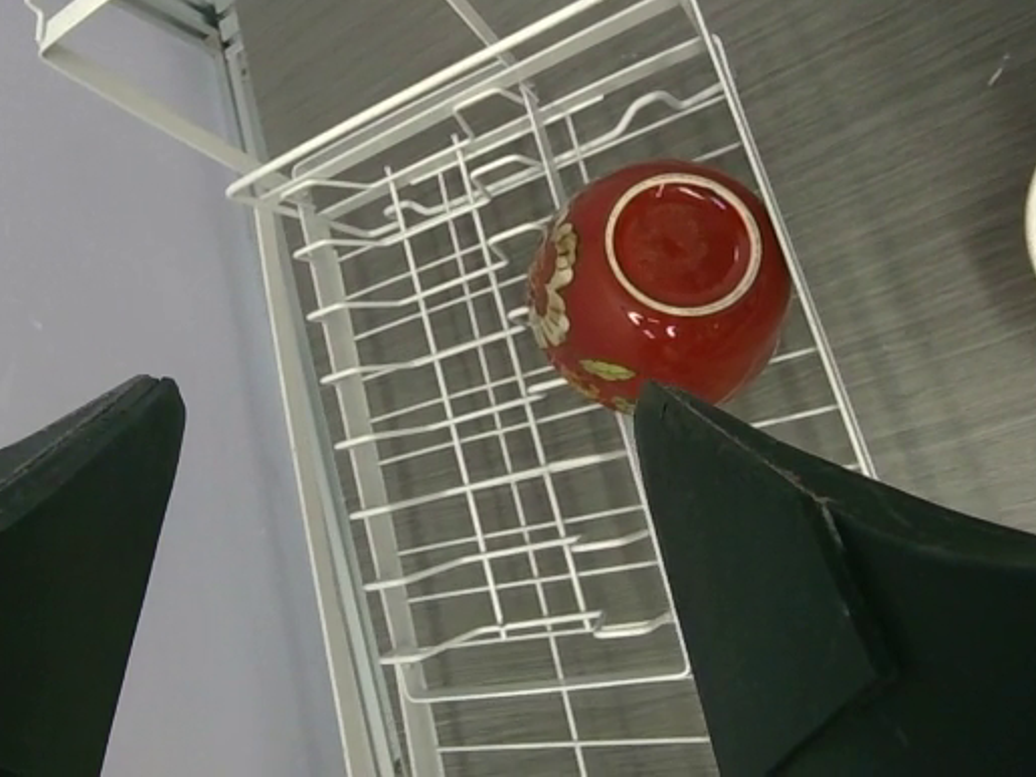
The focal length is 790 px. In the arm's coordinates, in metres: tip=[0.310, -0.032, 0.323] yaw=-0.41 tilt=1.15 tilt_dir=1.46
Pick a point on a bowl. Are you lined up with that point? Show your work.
Bowl: at (656, 272)
Where the gripper would land if it went straight down: (739, 425)
Gap right in the image ≈ 0.000 m
Gap up in the image ≈ 0.056 m
Image right, in the arm's axes = (cos(yaw), sin(yaw)) = (cos(-0.41), sin(-0.41)) = (0.917, -0.399)
Image up, in the arm's axes = (-sin(yaw), cos(yaw)) = (0.399, 0.917)
Move = gap right × image right + gap up × image up = 0.000 × (0.917, -0.399) + 0.056 × (0.399, 0.917) = (0.022, 0.051) m
Goal = tip + move = (0.310, -0.032) + (0.022, 0.051) = (0.332, 0.019) m
Length of the move = √(0.022² + 0.051²) = 0.056 m
Lined up (within 0.02 m)? 0.056 ≥ 0.02, so no
